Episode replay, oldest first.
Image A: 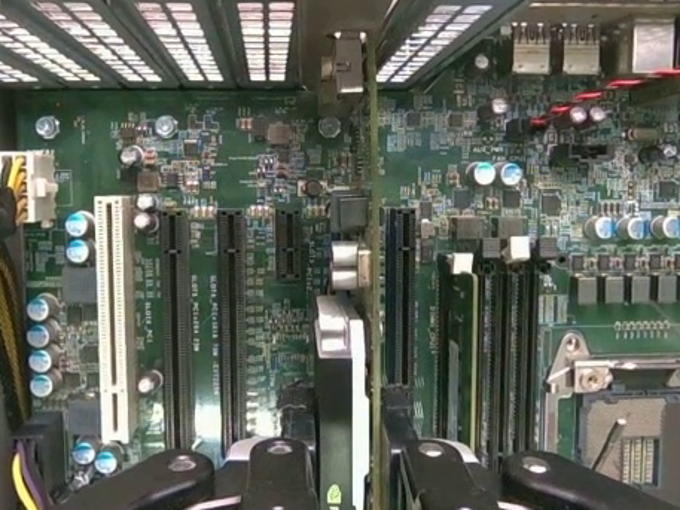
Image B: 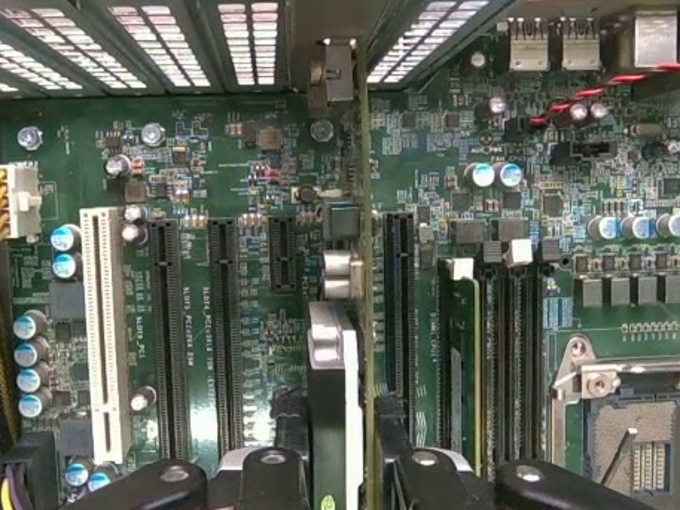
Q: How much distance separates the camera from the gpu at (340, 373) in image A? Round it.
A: 14 cm, roughly.
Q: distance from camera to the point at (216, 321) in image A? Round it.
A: Depth: 21 cm.
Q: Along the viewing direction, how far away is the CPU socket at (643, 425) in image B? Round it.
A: The camera is 23 cm from the CPU socket at (643, 425) in image B.
